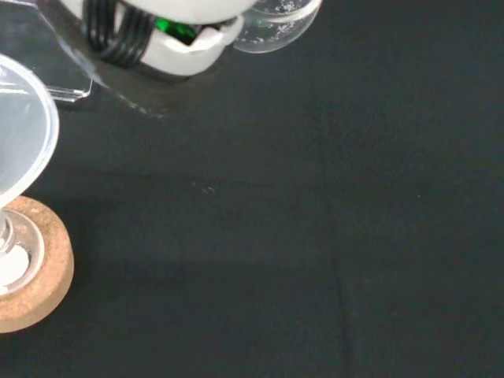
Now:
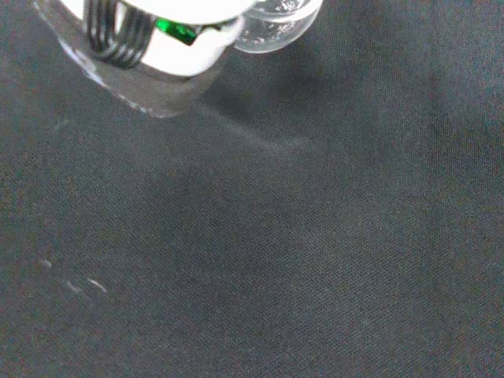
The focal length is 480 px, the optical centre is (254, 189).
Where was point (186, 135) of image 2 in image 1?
[231, 135]
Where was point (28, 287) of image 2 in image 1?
[190, 188]
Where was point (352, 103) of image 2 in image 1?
[290, 119]
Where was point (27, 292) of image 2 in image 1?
[190, 190]
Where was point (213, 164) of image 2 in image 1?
[243, 144]
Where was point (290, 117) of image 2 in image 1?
[268, 126]
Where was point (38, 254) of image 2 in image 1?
[191, 178]
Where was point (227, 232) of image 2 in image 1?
[253, 167]
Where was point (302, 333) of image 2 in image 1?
[285, 197]
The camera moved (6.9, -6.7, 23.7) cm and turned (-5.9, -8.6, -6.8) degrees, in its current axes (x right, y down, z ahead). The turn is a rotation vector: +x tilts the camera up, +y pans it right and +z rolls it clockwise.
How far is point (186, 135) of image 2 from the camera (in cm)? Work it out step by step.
Same point in image 1: (231, 135)
Lens distortion: small
Corrected for the turn = (231, 135) rotated by (5.9, 8.6, 6.8) degrees = (313, 86)
Parallax in x = 313 - 186 = 127 px
Pixels from centre = 313 - 254 = 59 px
Depth = (focal length · move right - pixels from centre · move ahead) / parallax = (480 · 6.9 - 59 · 23.7) / 127 = (3312 - 1398.3) / 127 = 1913.7 / 127 = 15.1 cm
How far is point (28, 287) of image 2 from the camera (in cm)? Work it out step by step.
Same point in image 1: (190, 188)
Lens distortion: small
Corrected for the turn = (190, 188) rotated by (5.9, 8.6, 6.8) degrees = (266, 135)
Parallax in x = 266 - 28 = 238 px
Pixels from centre = 266 - 254 = 12 px
Depth = (focal length · move right - pixels from centre · move ahead) / parallax = (480 · 6.9 - 12 · 23.7) / 238 = (3312 - 284.4) / 238 = 3027.6 / 238 = 12.7 cm
